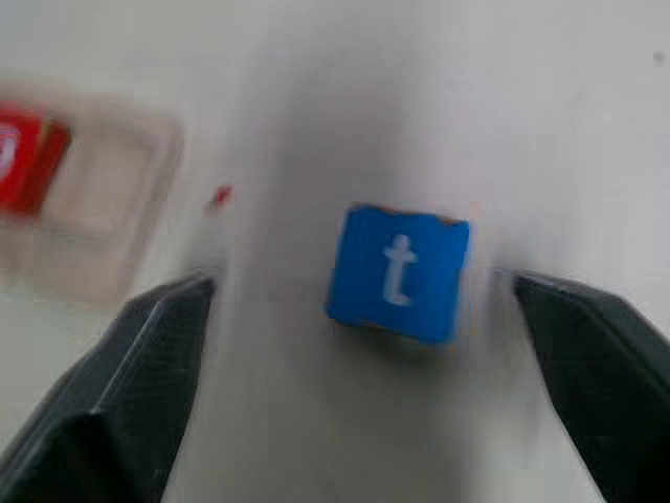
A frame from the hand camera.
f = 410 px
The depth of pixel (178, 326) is 76 millimetres.
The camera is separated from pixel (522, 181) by 116 millimetres.
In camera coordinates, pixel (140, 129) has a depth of 131 millimetres.
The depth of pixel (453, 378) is 106 millimetres.
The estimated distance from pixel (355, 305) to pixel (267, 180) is 50 millimetres.
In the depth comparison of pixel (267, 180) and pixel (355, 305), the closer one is pixel (355, 305).
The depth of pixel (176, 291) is 79 millimetres.
